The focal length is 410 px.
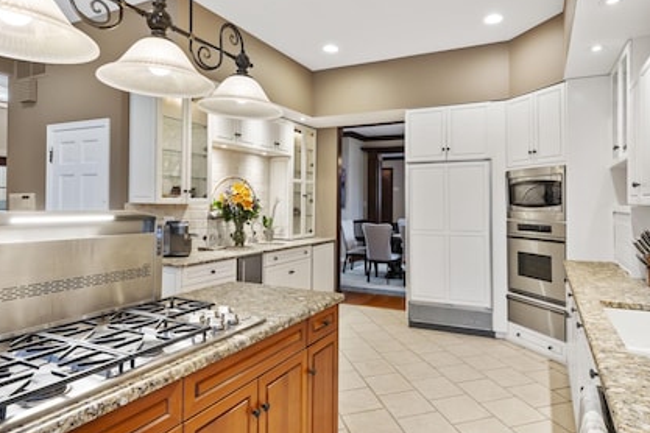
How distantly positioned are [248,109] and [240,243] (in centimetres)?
224

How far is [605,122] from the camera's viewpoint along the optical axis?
313 cm

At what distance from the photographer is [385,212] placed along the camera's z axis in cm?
990

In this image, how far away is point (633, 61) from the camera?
2.33m

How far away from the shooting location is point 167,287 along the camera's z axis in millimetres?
3126

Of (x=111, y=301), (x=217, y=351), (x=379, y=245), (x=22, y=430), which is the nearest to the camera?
(x=22, y=430)

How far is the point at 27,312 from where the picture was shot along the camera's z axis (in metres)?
1.41

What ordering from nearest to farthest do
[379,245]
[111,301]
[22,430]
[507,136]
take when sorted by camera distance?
[22,430] → [111,301] → [507,136] → [379,245]

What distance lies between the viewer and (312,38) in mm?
4085

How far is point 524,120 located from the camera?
3645 mm

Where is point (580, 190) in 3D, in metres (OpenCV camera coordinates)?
(2.14, -0.22, 3.20)

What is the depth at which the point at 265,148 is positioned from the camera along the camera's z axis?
4489mm

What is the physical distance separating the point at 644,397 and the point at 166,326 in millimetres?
1431

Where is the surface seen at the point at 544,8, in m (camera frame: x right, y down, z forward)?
(1.85, -1.75, 3.21)

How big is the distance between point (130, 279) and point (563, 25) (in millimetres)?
3600

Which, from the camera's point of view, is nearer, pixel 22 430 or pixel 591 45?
pixel 22 430

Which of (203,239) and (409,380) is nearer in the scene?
(409,380)

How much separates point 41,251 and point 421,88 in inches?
151

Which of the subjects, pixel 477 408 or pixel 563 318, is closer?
pixel 477 408

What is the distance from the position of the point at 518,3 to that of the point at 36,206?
4777 millimetres

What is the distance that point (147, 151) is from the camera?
3445mm

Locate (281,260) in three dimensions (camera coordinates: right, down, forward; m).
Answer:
(-0.42, 0.45, 4.22)

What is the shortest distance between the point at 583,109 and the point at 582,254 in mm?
1212
